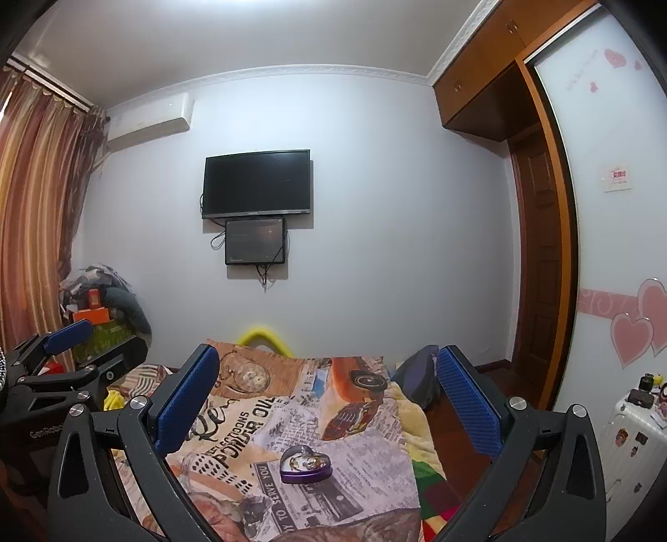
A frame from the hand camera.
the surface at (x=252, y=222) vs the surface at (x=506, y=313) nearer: The surface at (x=252, y=222)
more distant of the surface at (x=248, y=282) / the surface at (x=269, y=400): The surface at (x=248, y=282)
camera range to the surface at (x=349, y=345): 172cm
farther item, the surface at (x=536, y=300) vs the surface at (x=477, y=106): The surface at (x=536, y=300)
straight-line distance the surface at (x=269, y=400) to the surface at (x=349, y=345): 114cm
